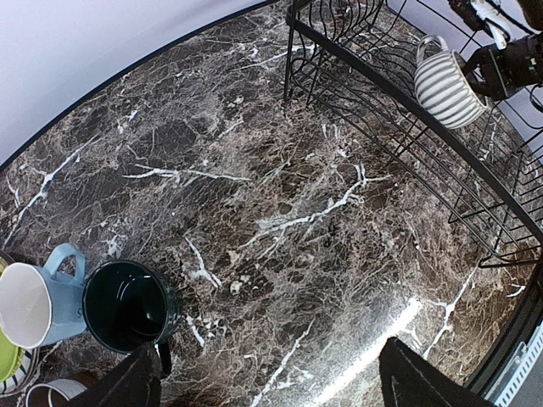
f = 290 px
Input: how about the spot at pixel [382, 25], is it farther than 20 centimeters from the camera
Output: yep
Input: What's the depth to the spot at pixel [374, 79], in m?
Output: approx. 0.246 meters
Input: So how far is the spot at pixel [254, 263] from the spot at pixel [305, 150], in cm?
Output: approx. 16.2 centimeters
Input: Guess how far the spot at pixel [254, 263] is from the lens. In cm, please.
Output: approx. 33.4 centimeters
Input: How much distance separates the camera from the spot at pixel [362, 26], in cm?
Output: approx. 48.0 centimeters
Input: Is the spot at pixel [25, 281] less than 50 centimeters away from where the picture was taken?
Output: yep
